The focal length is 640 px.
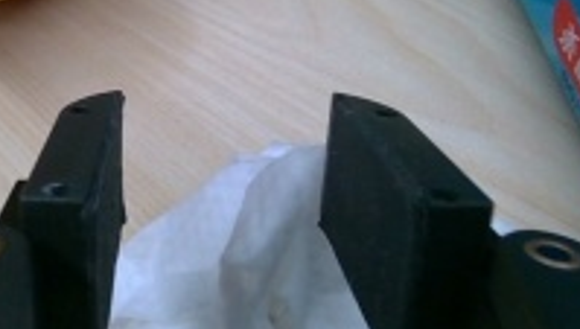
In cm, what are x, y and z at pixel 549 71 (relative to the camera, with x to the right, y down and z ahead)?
(7.2, -2.7, 19.6)

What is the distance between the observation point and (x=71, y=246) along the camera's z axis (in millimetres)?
71

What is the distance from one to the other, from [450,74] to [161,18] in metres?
0.092

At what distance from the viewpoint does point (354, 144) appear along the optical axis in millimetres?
95

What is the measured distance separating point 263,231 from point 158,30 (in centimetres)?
11.1

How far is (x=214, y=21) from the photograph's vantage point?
0.206m

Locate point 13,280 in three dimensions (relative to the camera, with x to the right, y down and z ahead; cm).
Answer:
(-2.7, 1.2, 6.1)

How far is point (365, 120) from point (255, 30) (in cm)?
11.8

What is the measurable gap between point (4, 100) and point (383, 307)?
0.492 feet

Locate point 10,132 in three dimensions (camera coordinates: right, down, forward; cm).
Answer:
(-8.5, -0.9, 18.3)

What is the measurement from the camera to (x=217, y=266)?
13.0 centimetres

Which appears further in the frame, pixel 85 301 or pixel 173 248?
pixel 173 248

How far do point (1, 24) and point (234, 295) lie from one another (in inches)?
5.53

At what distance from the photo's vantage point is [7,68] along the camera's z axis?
0.641ft

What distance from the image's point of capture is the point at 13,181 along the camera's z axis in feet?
0.573

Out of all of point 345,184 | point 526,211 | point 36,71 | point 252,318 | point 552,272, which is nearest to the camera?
point 552,272

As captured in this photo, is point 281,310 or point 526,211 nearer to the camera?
point 281,310

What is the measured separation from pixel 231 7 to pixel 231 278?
11.2cm

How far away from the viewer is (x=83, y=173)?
0.248 feet

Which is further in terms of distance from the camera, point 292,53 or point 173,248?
point 292,53

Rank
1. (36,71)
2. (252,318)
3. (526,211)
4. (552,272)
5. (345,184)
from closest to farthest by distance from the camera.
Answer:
1. (552,272)
2. (345,184)
3. (252,318)
4. (526,211)
5. (36,71)

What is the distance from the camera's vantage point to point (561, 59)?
176mm

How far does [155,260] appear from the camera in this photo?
13.1 cm
